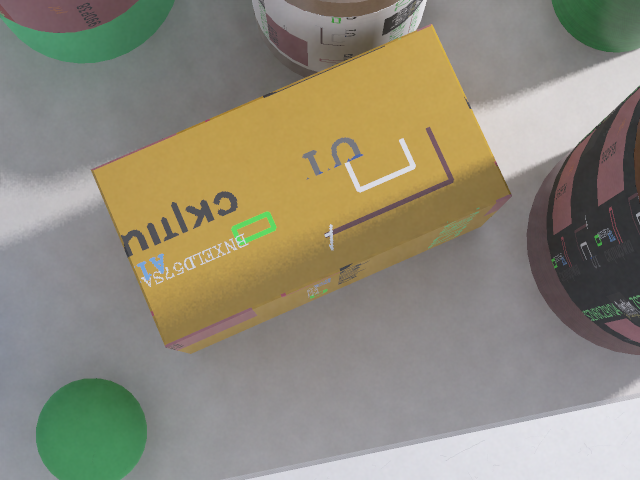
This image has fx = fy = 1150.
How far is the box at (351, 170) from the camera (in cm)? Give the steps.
Real size ≈ 12.2 cm
Opposite edges: (131, 265), (475, 118)
Size in the image = √((475 − 131)² + (265 − 118)²) = 374 px
Distance = focal length × real size / size in the image = 1150 × 12.2 / 374 = 37.5 cm
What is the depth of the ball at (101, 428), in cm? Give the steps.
Real size ≈ 3.9 cm
Opposite edges: (36, 428), (146, 428)
Size in the image = 146 − 36 = 110 px
Distance = focal length × real size / size in the image = 1150 × 3.9 / 110 = 40.8 cm
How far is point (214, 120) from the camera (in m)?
0.379
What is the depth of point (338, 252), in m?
0.373
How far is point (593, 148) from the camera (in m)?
0.352
